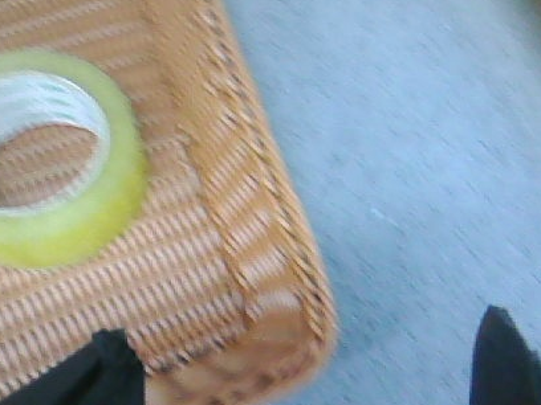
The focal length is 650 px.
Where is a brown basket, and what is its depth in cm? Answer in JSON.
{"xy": [214, 285], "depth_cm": 36.0}
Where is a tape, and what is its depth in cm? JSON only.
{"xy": [5, 94], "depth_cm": 34.0}
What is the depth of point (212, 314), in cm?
35.4
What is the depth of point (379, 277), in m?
0.39
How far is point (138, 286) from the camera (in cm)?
35.6
